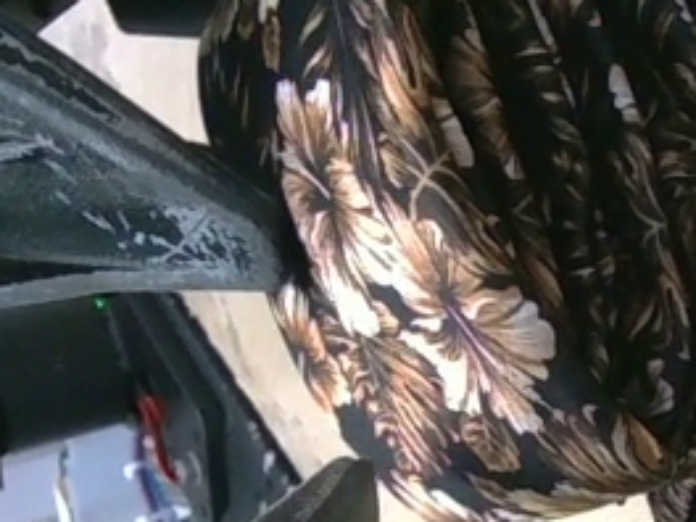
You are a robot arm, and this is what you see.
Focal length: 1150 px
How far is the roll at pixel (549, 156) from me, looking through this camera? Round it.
13cm

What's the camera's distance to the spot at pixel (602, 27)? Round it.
14cm

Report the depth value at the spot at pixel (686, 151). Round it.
14cm

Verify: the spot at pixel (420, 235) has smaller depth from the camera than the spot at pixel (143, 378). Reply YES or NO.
YES

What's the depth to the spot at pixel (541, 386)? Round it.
13cm

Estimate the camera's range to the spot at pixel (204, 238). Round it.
16cm

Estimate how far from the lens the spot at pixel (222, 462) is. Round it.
46cm

